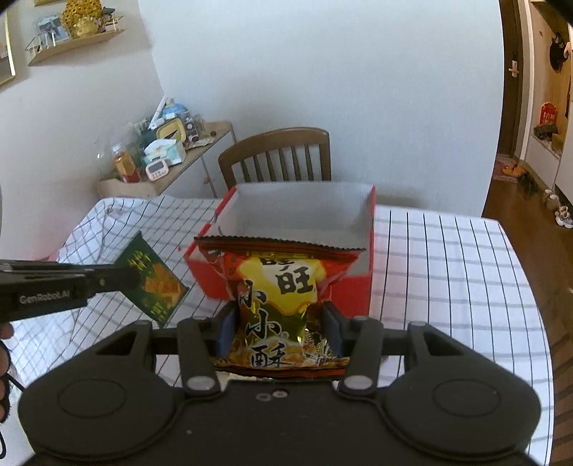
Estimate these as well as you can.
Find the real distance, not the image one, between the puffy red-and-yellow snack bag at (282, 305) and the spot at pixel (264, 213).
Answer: roughly 444 mm
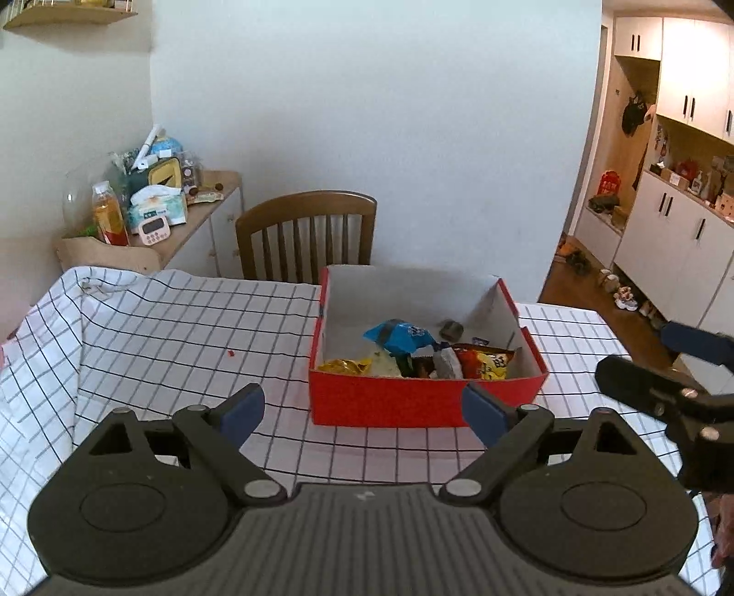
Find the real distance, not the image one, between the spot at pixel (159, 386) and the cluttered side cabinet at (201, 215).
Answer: roughly 587 mm
